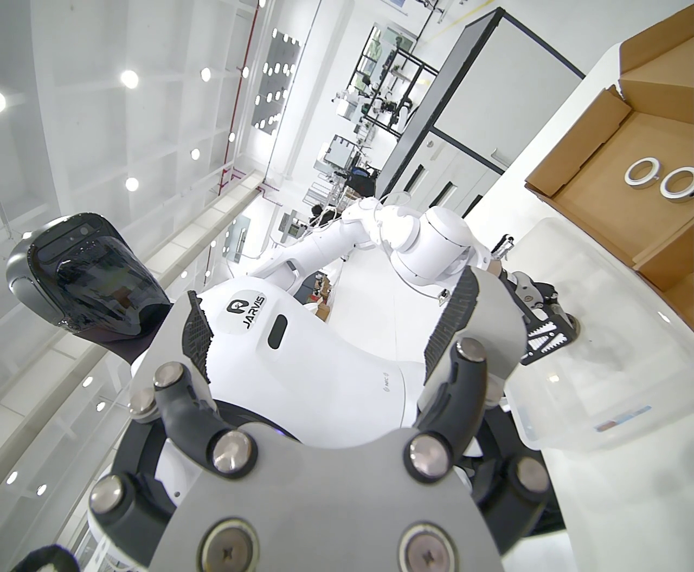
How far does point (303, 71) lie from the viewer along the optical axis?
4.724 m

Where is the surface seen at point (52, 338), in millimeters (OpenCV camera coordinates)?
(-3875, 837, 3409)

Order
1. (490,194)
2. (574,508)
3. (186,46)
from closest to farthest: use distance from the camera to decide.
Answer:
(574,508), (490,194), (186,46)

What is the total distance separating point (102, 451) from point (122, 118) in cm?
511.2

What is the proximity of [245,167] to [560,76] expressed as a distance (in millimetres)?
6570

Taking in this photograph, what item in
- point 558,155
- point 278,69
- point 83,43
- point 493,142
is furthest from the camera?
point 278,69

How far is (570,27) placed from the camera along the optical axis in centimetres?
193.5

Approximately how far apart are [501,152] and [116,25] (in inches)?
179.70

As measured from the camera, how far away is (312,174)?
5.762 metres

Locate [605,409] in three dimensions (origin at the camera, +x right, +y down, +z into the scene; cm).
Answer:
(34.9, 16.7, 29.8)

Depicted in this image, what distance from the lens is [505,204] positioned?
675mm

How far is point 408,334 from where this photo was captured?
2.969 metres

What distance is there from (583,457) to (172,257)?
5384mm

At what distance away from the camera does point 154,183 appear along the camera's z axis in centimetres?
432.6

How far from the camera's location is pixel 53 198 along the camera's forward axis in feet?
9.933

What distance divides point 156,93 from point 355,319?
454.2cm

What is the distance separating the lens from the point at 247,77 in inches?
199.99

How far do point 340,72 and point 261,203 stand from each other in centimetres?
308.3

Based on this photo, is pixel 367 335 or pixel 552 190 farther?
pixel 367 335

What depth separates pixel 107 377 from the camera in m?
3.932

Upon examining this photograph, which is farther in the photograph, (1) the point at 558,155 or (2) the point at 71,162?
(2) the point at 71,162

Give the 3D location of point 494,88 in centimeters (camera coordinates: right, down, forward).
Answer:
(51.0, -60.2, 77.1)
